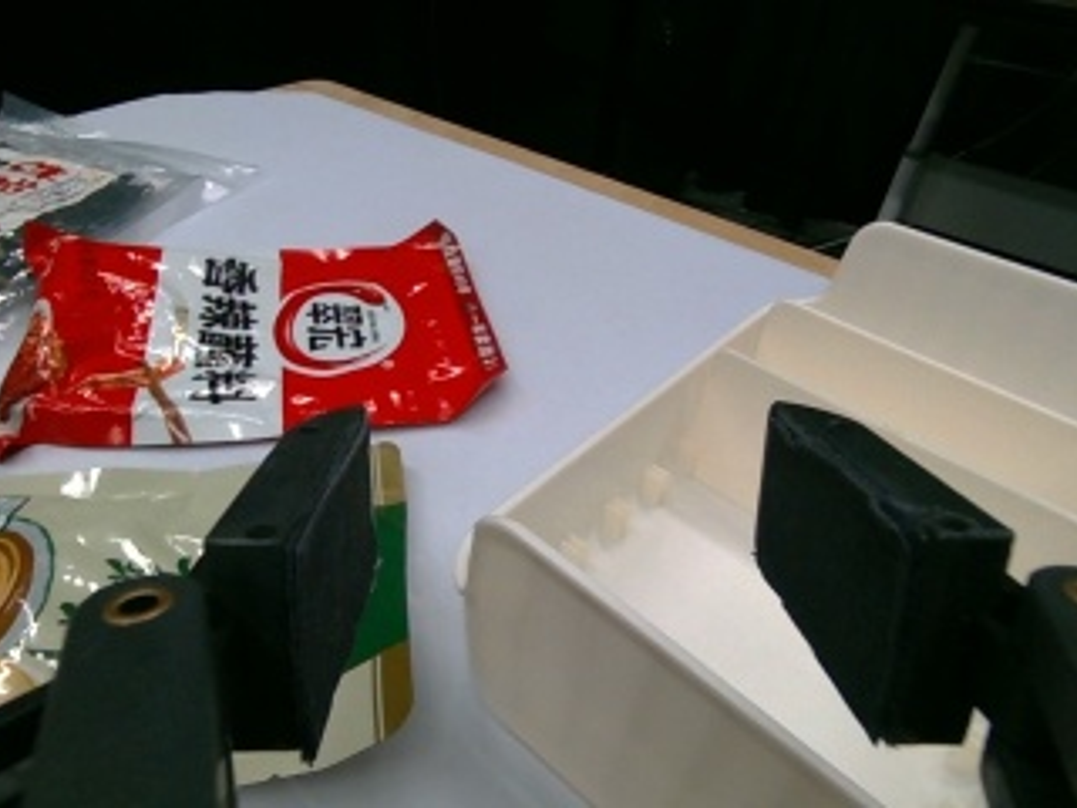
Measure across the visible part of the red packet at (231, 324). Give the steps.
True span: about 20.3 cm
Opposite edges: (23, 341), (483, 305)
Apparent span = sqrt((483 - 23)^2 + (341 - 305)^2) = 461 px
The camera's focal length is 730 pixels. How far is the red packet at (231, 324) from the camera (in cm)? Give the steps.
Distance from the camera = focal length * true span / apparent span = 730 * 20.3 / 461 = 32.1 cm
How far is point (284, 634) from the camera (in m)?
0.069
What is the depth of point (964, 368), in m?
0.275
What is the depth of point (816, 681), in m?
0.228
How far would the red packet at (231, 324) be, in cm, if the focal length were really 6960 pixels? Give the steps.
Distance from the camera = focal length * true span / apparent span = 6960 * 20.3 / 461 = 306.5 cm
